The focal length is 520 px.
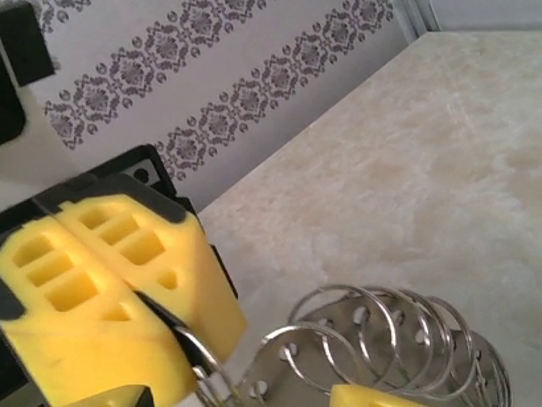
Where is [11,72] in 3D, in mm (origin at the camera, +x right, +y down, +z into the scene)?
(-75, -38, 145)

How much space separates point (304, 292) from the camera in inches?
19.38

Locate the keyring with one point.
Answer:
[397,342]

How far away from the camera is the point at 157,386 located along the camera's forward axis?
0.328 feet

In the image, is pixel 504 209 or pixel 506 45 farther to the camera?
pixel 506 45

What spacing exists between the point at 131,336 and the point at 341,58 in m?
0.786

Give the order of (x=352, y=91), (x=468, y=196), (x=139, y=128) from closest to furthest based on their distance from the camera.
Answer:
(x=468, y=196) → (x=139, y=128) → (x=352, y=91)

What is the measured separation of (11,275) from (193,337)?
0.165 ft

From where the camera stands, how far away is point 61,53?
0.656 metres

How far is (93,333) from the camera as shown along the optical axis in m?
0.099

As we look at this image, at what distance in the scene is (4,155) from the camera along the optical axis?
6.08 inches

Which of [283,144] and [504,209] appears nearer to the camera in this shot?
[504,209]

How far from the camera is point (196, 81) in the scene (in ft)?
2.433

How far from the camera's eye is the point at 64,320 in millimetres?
102

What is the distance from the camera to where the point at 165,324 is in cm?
9.9

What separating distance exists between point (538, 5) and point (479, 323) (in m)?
0.484

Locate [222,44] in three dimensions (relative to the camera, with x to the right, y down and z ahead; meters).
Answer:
(-0.070, -0.227, 0.744)
